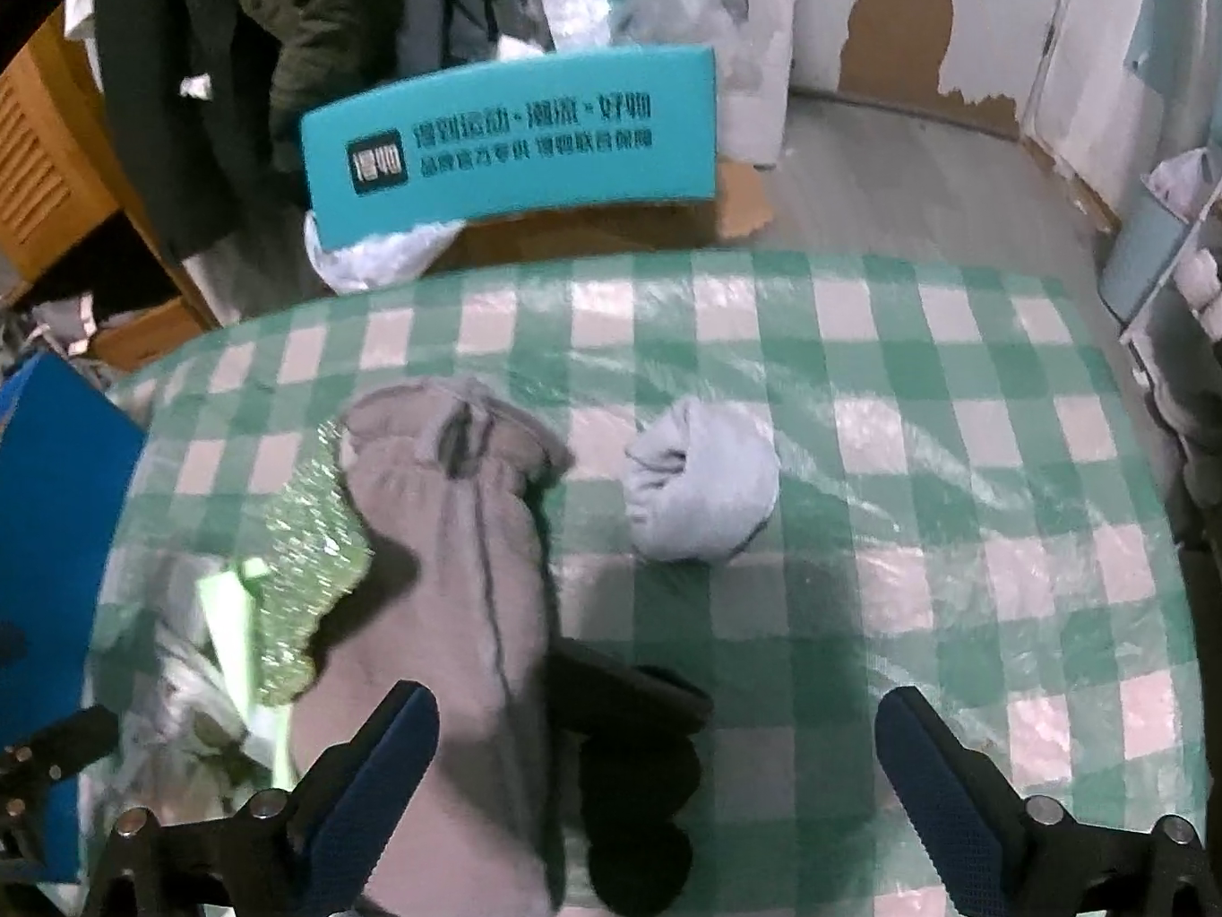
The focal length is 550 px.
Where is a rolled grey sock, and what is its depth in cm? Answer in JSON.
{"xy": [703, 488], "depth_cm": 18.9}
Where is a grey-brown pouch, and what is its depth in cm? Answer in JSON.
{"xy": [463, 605], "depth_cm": 18.2}
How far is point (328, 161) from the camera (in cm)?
32.3
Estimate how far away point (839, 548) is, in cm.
21.8
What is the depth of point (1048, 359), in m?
0.227
